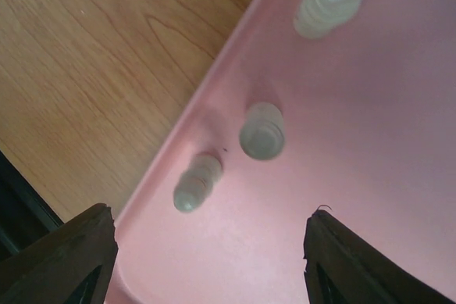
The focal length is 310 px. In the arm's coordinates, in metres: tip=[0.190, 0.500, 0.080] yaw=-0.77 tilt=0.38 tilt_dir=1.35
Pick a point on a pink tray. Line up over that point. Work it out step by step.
Pink tray: pixel (365, 94)
Where the gripper would land: (237, 169)
Error right in the image ≈ 0.056 m
Error up in the image ≈ 0.038 m
Image right, in the arm's axes = (cos(yaw), sin(yaw)) = (cos(-0.77), sin(-0.77)) = (0.718, -0.696)
Image up, in the arm's axes = (-sin(yaw), cos(yaw)) = (0.696, 0.718)
Move = error right × image right + error up × image up = 0.056 × (0.718, -0.696) + 0.038 × (0.696, 0.718) = (0.067, -0.012) m
Target = tip + move = (0.190, 0.500) + (0.067, -0.012) = (0.257, 0.488) m
Length of the move = √(0.067² + (-0.012)²) = 0.068 m
Lined up already (within 0.02 m)? 0.068 ≥ 0.02, so no
